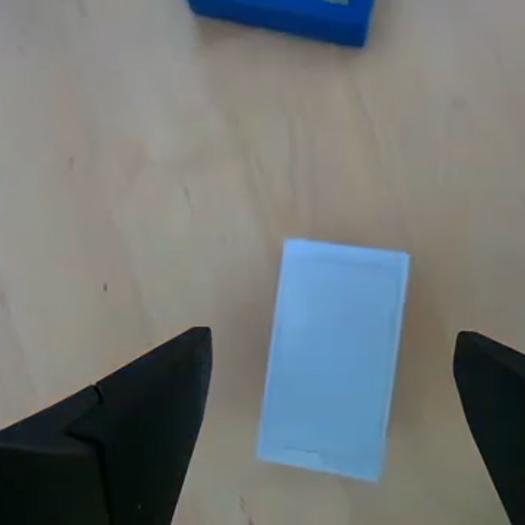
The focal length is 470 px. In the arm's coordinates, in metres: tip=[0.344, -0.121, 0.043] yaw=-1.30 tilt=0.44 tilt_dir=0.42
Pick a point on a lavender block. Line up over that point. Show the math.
Lavender block: at (336, 359)
Where the gripper would land: (329, 342)
Offset right in the picture ~ 0.001 m
Offset up in the picture ~ -0.004 m
Picture right, in the arm's axes = (cos(yaw), sin(yaw)) = (cos(-1.30), sin(-1.30)) = (0.267, -0.964)
Picture up, in the arm's axes = (-sin(yaw), cos(yaw)) = (0.964, 0.267)
Move = offset right * picture right + offset up * picture up = 0.001 * (0.267, -0.964) + (-0.004) * (0.964, 0.267) = (-0.004, -0.002) m
Goal = tip + move = (0.344, -0.121) + (-0.004, -0.002) = (0.340, -0.123) m
Length of the move = sqrt((-0.004)**2 + (-0.002)**2) = 0.004 m
Already lined up (within 0.02 m)? 0.004 < 0.02, so yes
